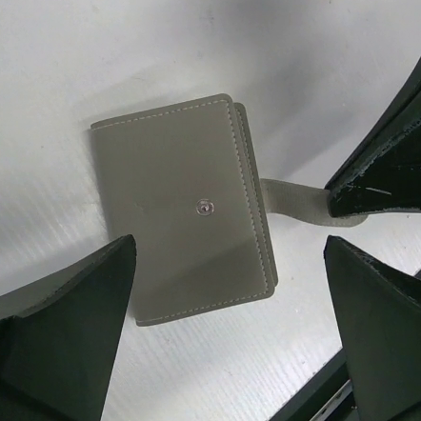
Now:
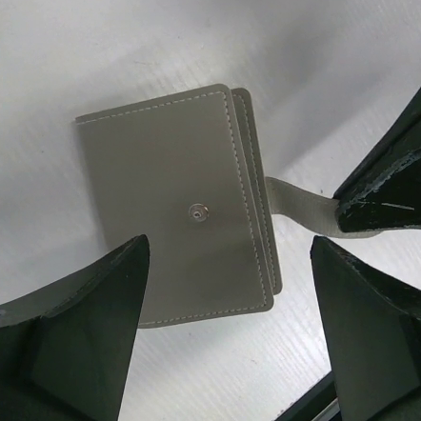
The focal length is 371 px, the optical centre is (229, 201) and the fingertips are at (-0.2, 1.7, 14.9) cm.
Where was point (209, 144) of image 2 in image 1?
[213, 145]
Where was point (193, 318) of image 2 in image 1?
[200, 310]
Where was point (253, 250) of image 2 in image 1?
[255, 240]
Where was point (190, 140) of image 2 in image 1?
[197, 140]
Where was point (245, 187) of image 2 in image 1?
[246, 182]
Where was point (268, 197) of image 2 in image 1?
[263, 196]
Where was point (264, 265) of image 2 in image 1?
[264, 253]
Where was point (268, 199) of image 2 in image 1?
[263, 198]
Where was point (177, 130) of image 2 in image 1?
[185, 131]
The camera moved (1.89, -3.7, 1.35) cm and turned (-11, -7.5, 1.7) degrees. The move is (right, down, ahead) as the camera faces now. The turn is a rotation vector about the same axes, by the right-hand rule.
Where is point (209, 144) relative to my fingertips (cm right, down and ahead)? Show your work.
Match in image 1: (213, 145)
Lens distortion: small
Corrected for the turn = (213, 145) rotated by (11, 7.5, -1.7) degrees = (259, 68)
Disparity in y = 68 - 144 = -76 px
Pixels from centre = 68 - 201 = -133 px
Depth = (focal length × move down - pixels from centre × move ahead) / disparity = (371 × (-3.7) - (-133) × 1.35) / (-76) = (-1372.7 - (-179.55)) / (-76) = -1193.15 / (-76) = 15.7 cm
Right of the camera = (x - centre x) × depth / focal length = (209 - 229) × 15.7 / 371 = -0.8 cm
Down from the camera = (y - centre y) × depth / focal length = (144 - 201) × 15.7 / 371 = -2.4 cm
From the fingertips = (right, down, depth) - fingertips = (-0.8, -2.4, 15.7) - (-0.2, 1.7, 14.9) = (-0.6, -4.1, 0.8) cm
Between the fingers? no
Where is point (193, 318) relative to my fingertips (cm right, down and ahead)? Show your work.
Match in image 1: (200, 310)
Lens distortion: small
Corrected for the turn = (200, 310) rotated by (11, 7.5, -1.7) degrees = (251, 236)
Disparity in y = 236 - 318 = -82 px
Pixels from centre = 236 - 201 = 35 px
Depth = (focal length × move down - pixels from centre × move ahead) / disparity = (371 × (-3.7) - 35 × 1.35) / (-82) = (-1372.7 - 47.25) / (-82) = -1419.95 / (-82) = 17.3 cm
Right of the camera = (x - centre x) × depth / focal length = (193 - 229) × 17.3 / 371 = -1.7 cm
Down from the camera = (y - centre y) × depth / focal length = (318 - 201) × 17.3 / 371 = 5.5 cm
From the fingertips = (right, down, depth) - fingertips = (-1.7, 5.5, 17.3) - (-0.2, 1.7, 14.9) = (-1.5, 3.8, 2.4) cm
Between the fingers? no
